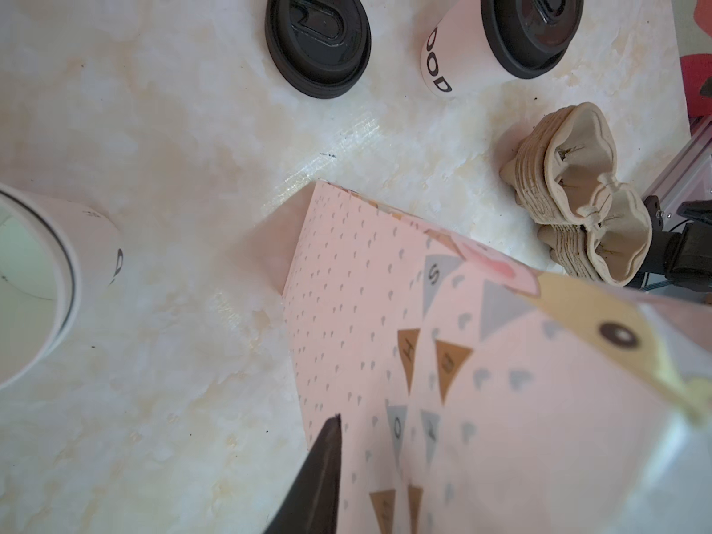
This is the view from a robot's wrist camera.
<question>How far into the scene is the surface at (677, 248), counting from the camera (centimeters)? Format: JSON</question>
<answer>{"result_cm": 40.0}</answer>
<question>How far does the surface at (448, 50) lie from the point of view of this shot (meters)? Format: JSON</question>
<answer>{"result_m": 0.256}</answer>
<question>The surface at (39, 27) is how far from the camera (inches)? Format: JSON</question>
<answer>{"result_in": 8.2}</answer>
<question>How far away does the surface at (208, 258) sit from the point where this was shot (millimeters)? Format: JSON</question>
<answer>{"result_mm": 266}</answer>
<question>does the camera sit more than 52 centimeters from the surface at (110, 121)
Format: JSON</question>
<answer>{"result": false}</answer>
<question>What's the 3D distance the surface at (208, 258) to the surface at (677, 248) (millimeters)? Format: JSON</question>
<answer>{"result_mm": 604}</answer>
